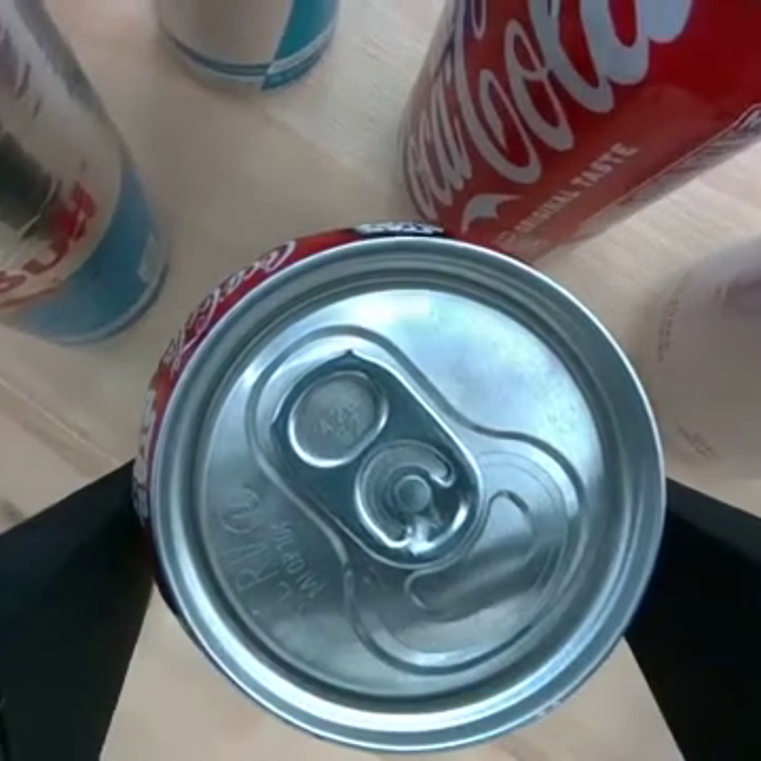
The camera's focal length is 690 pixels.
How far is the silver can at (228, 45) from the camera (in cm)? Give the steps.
True size ~ 4.4 cm
Opposite edges: (170, 45), (328, 45)
Size in the image = 328 - 170 = 158 px
Distance = focal length * true size / size in the image = 690 * 4.4 / 158 = 19.2 cm
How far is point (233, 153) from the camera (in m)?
0.201
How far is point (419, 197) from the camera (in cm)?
18.6
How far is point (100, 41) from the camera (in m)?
0.201
